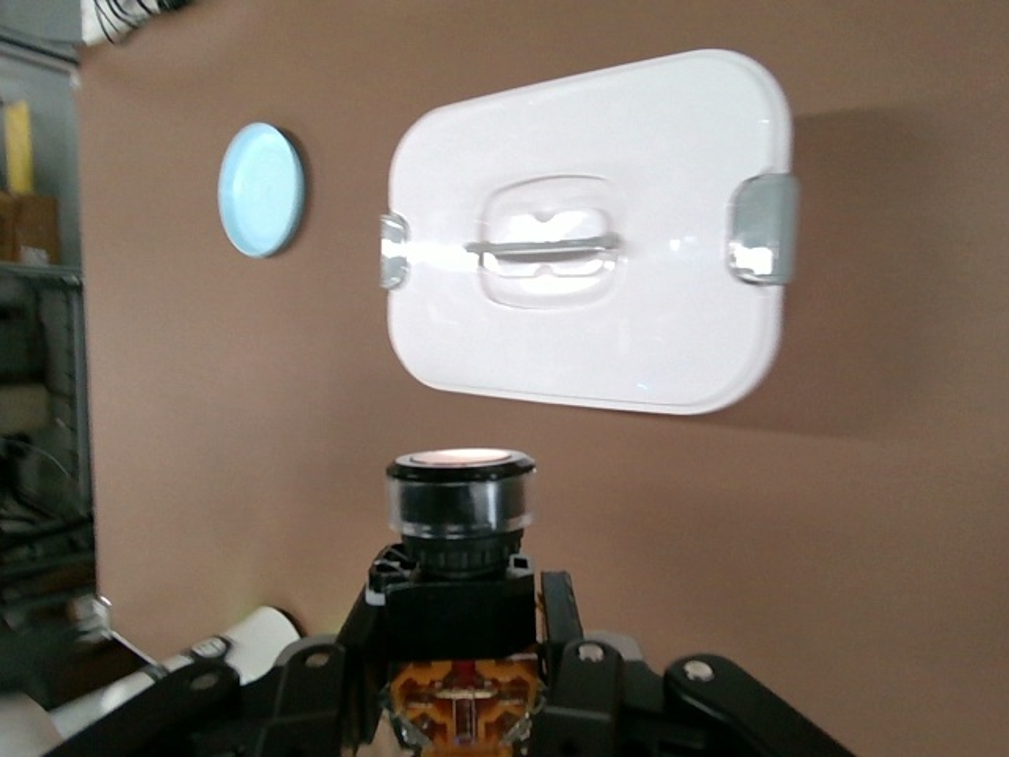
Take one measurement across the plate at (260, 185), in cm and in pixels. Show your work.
Actual span ~ 18.3 cm
Edge pixels: (260, 123), (260, 256)
Apparent span = 256 - 123 = 133 px
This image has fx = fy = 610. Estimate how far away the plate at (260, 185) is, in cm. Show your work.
Distance = focal length * actual span / apparent span = 610 * 18.3 / 133 = 83.9 cm
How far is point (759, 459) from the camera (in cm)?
52.9
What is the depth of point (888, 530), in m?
0.48
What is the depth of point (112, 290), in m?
1.17
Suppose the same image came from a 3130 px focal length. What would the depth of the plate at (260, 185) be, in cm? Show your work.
Distance = focal length * actual span / apparent span = 3130 * 18.3 / 133 = 430.7 cm
